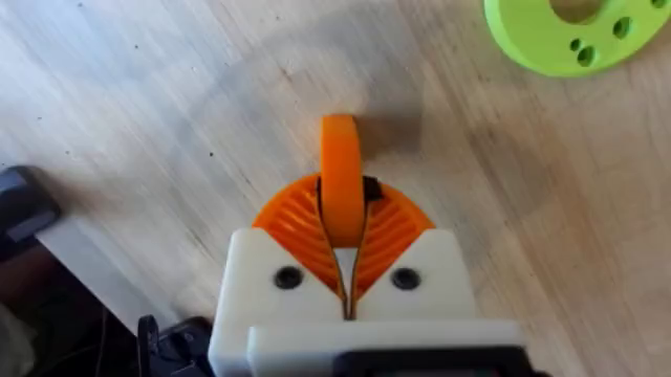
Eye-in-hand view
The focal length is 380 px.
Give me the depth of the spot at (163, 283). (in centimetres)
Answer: 30.3
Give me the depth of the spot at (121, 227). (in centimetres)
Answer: 28.8
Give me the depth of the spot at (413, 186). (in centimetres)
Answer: 26.2
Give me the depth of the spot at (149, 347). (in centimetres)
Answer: 29.6
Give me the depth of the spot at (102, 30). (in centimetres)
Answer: 24.0
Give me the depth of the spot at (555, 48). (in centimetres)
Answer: 20.8
